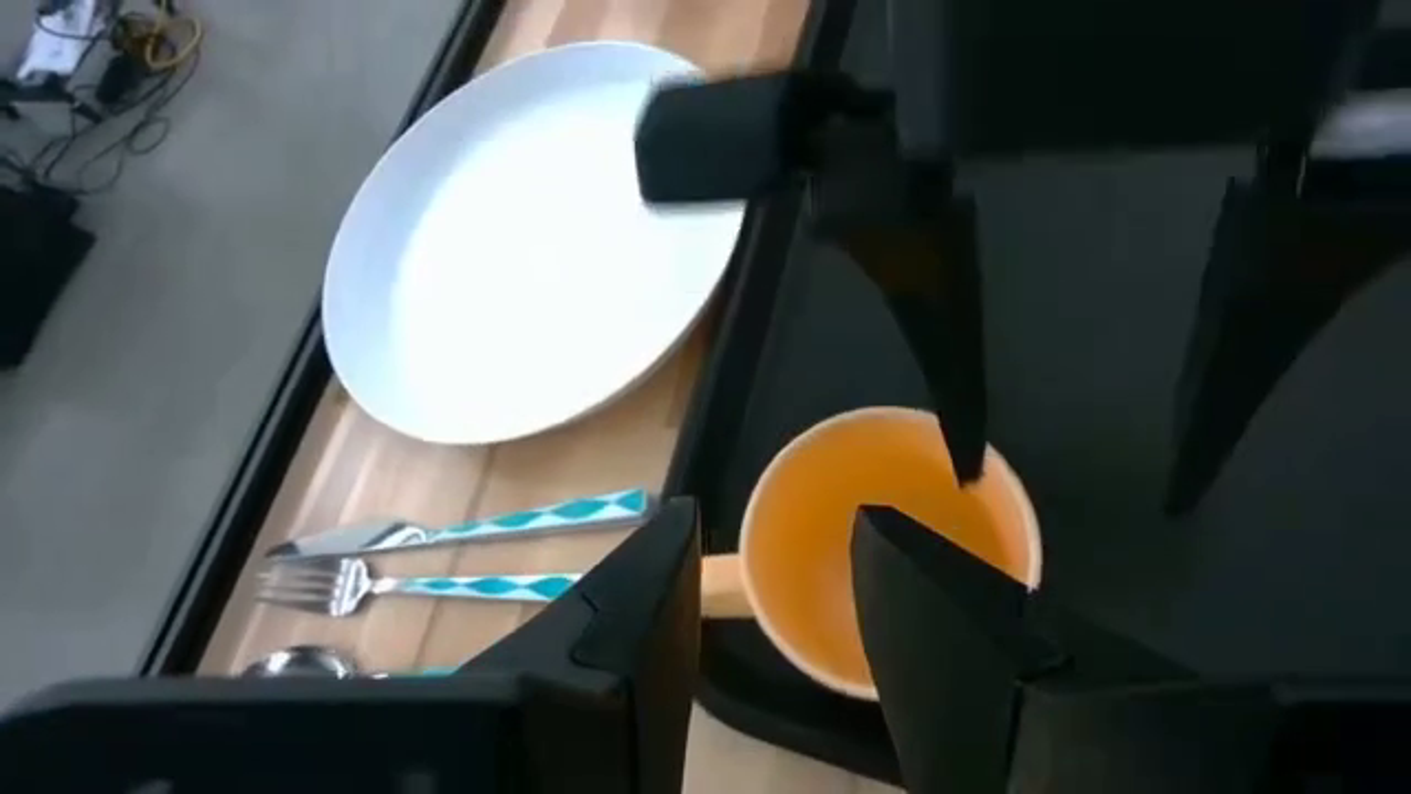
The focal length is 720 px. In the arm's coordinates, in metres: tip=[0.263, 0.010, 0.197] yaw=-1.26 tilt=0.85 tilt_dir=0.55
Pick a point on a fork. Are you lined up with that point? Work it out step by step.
Fork: at (320, 585)
Where the gripper would land if lowered vertically: (873, 670)
Gap right in the image ≈ -0.282 m
Gap up in the image ≈ 0.052 m
Image right, in the arm's axes = (cos(yaw), sin(yaw)) = (cos(-1.26), sin(-1.26)) = (0.306, -0.952)
Image up, in the arm's axes = (-sin(yaw), cos(yaw)) = (0.952, 0.306)
Move = gap right × image right + gap up × image up = -0.282 × (0.306, -0.952) + 0.052 × (0.952, 0.306) = (-0.037, 0.284) m
New position = tip + move = (0.263, 0.010) + (-0.037, 0.284) = (0.226, 0.294) m
Distance to move = √((-0.037)² + 0.284²) = 0.286 m
Lined up (within 0.02 m)? 0.286 ≥ 0.02, so no
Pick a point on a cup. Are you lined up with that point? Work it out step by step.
Cup: at (869, 459)
Where the gripper would land if lowered vertically: (873, 670)
Gap right in the image ≈ 0.010 m
Gap up in the image ≈ 0.055 m
Image right, in the arm's axes = (cos(yaw), sin(yaw)) = (cos(-1.26), sin(-1.26)) = (0.306, -0.952)
Image up, in the arm's axes = (-sin(yaw), cos(yaw)) = (0.952, 0.306)
Move = gap right × image right + gap up × image up = 0.010 × (0.306, -0.952) + 0.055 × (0.952, 0.306) = (0.055, 0.007) m
New position = tip + move = (0.263, 0.010) + (0.055, 0.007) = (0.318, 0.017) m
Distance to move = √(0.055² + 0.007²) = 0.055 m
Lined up (within 0.02 m)? 0.055 ≥ 0.02, so no
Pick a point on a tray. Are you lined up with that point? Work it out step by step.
Tray: at (1246, 585)
Where the gripper would land if lowered vertically: (873, 670)
Gap right in the image ≈ 0.135 m
Gap up in the image ≈ 0.023 m
Image right, in the arm's axes = (cos(yaw), sin(yaw)) = (cos(-1.26), sin(-1.26)) = (0.306, -0.952)
Image up, in the arm's axes = (-sin(yaw), cos(yaw)) = (0.952, 0.306)
Move = gap right × image right + gap up × image up = 0.135 × (0.306, -0.952) + 0.023 × (0.952, 0.306) = (0.063, -0.121) m
New position = tip + move = (0.263, 0.010) + (0.063, -0.121) = (0.326, -0.111) m
Distance to move = √(0.063² + (-0.121)²) = 0.136 m
Lined up (within 0.02 m)? 0.136 ≥ 0.02, so no
